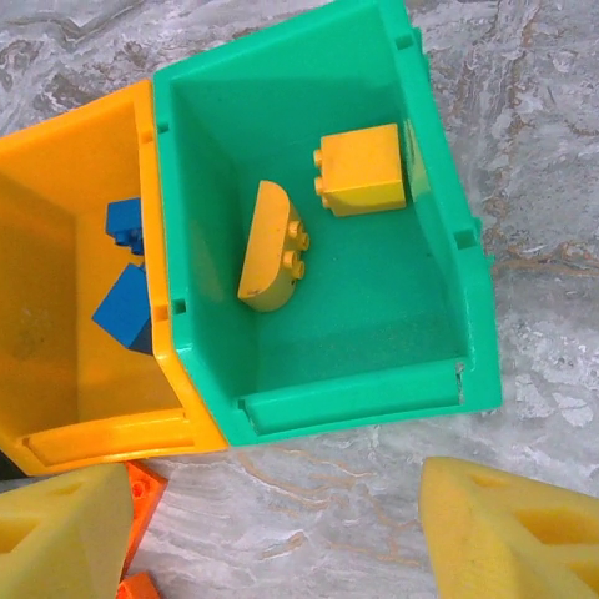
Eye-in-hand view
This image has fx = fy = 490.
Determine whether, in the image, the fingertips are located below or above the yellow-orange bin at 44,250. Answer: Below.
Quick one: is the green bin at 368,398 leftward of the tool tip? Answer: No.
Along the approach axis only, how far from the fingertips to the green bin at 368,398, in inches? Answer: 3.9
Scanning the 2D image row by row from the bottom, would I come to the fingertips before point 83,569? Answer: No.
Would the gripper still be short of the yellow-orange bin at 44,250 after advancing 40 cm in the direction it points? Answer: No.
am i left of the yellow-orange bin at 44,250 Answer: No.
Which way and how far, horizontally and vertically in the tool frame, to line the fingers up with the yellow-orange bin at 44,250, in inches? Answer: 5.5 left, then 1.1 down
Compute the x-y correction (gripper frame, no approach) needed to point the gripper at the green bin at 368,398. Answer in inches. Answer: 1.6 right, then 2.1 down
